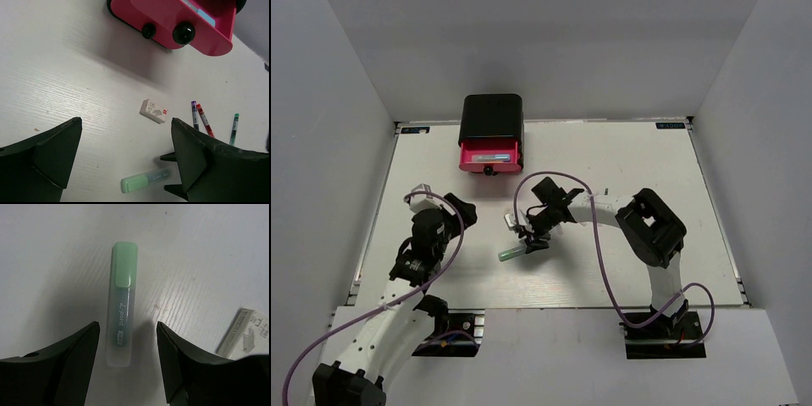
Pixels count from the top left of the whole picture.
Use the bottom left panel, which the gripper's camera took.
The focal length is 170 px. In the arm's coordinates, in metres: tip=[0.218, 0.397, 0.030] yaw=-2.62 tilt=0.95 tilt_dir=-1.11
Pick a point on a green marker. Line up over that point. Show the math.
Green marker: at (123, 309)
Where the gripper would land: (127, 325)
Offset right in the picture ≈ -0.004 m
Offset up in the picture ≈ 0.016 m
Picture right, in the arm's axes = (cos(yaw), sin(yaw)) = (cos(-2.62), sin(-2.62)) = (-0.867, -0.498)
Picture up, in the arm's axes = (-sin(yaw), cos(yaw)) = (0.498, -0.867)
Move = offset right × picture right + offset up × picture up = -0.004 × (-0.867, -0.498) + 0.016 × (0.498, -0.867) = (0.011, -0.012) m
Target = tip + move = (0.218, 0.397) + (0.011, -0.012) = (0.229, 0.385) m
Distance to move = √(0.011² + (-0.012)²) = 0.016 m
Already lined up (within 0.02 m)? 0.016 < 0.02, so yes
